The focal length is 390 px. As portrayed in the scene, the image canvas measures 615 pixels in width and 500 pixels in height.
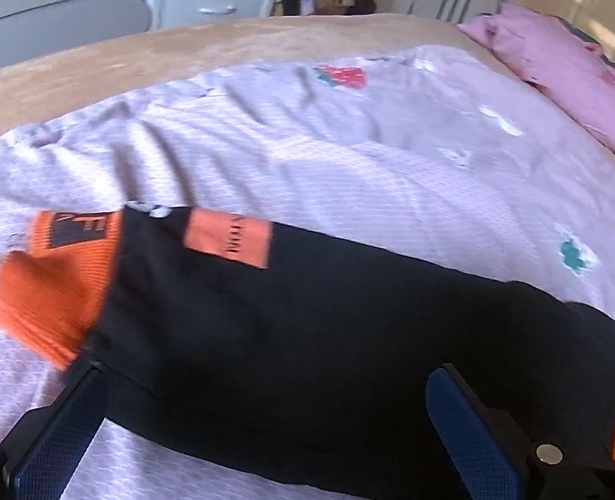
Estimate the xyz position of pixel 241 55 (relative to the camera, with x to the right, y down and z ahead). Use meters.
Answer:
(-0.070, -0.221, 0.401)

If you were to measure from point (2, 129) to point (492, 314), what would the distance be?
0.381 meters

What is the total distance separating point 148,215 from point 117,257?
30 millimetres

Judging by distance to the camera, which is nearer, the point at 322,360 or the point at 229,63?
the point at 322,360

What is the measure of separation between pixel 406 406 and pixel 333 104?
270mm

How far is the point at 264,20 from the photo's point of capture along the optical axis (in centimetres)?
55.6

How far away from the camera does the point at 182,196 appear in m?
0.215

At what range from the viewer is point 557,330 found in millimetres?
217

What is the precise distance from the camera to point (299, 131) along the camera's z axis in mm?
295

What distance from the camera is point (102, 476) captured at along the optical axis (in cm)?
11.0

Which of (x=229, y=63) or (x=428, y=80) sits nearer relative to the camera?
(x=229, y=63)

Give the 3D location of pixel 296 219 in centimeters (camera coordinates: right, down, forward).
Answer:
(-0.6, -1.8, 23.5)

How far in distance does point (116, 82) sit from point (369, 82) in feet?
0.868

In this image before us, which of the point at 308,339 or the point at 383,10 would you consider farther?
the point at 383,10

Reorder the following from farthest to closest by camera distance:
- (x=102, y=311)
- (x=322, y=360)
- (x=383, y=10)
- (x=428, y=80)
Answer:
(x=383, y=10), (x=428, y=80), (x=322, y=360), (x=102, y=311)

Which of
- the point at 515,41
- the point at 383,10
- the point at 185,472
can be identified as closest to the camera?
the point at 185,472

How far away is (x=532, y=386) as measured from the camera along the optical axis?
0.186 metres

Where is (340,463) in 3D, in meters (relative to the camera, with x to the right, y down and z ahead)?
(0.014, 0.082, 0.137)

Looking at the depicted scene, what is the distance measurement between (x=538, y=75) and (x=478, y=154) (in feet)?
2.740

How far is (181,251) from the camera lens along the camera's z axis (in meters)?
0.179

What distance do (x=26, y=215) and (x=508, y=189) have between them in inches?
15.01

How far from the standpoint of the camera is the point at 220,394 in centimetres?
14.1

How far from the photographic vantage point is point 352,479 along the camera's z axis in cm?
13.4
